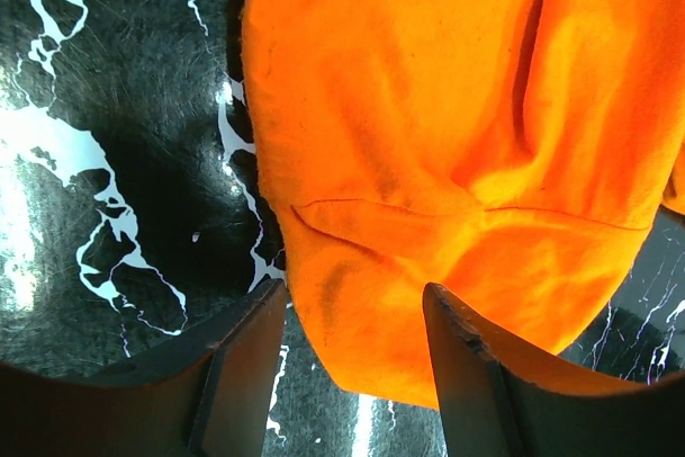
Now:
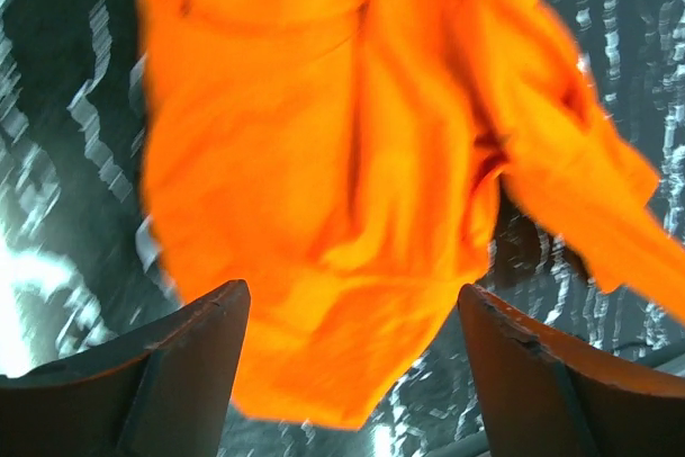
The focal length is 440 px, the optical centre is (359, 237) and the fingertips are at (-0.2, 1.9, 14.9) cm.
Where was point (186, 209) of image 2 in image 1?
[301, 76]
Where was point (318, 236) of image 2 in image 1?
[468, 157]
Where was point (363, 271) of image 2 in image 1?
[520, 208]
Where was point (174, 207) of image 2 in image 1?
[286, 69]
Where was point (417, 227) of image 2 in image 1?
[611, 153]
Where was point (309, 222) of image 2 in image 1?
[460, 132]
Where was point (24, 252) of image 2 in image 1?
[26, 107]
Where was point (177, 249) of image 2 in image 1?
[281, 138]
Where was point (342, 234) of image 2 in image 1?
[503, 156]
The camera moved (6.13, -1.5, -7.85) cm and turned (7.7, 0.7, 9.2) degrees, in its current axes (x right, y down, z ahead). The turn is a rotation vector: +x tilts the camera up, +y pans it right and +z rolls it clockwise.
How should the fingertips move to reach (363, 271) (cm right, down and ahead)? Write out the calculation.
Match in image 1: (520, 208)
Lens distortion: small
Corrected for the turn = (520, 208) rotated by (-7.7, -0.7, -9.2) degrees = (511, 242)
Shift in x = 511 - 363 = 148 px
Pixels from centre = 511 - 359 = 152 px
Depth = (focal length * move right - pixels from centre * move ahead) / shift = (440 * 6.13 - 152 * (-7.85)) / 148 = (2697.2 - (-1193.2)) / 148 = 3890.4 / 148 = 26.3 cm
Right of the camera = (x - centre x) * depth / focal length = (363 - 359) * 26.3 / 440 = 0.2 cm
Down from the camera = (y - centre y) * depth / focal length = (271 - 237) * 26.3 / 440 = 2.0 cm
Offset = (right, down, depth) - fingertips = (0.2, 2.0, 26.3) - (-0.2, 1.9, 14.9) = (0.4, 0.1, 11.4) cm
Between the fingers? no
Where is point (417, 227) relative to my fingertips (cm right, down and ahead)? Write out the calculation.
Match in image 1: (611, 153)
Lens distortion: small
Corrected for the turn = (611, 153) rotated by (-7.7, -0.7, -9.2) degrees = (587, 176)
Shift in x = 587 - 417 = 170 px
Pixels from centre = 587 - 359 = 228 px
Depth = (focal length * move right - pixels from centre * move ahead) / shift = (440 * 6.13 - 228 * (-7.85)) / 170 = (2697.2 - (-1789.8)) / 170 = 4487 / 170 = 26.4 cm
Right of the camera = (x - centre x) * depth / focal length = (417 - 359) * 26.4 / 440 = 3.5 cm
Down from the camera = (y - centre y) * depth / focal length = (227 - 237) * 26.4 / 440 = -0.6 cm
Offset = (right, down, depth) - fingertips = (3.5, -0.6, 26.4) - (-0.2, 1.9, 14.9) = (3.7, -2.5, 11.5) cm
Between the fingers? no
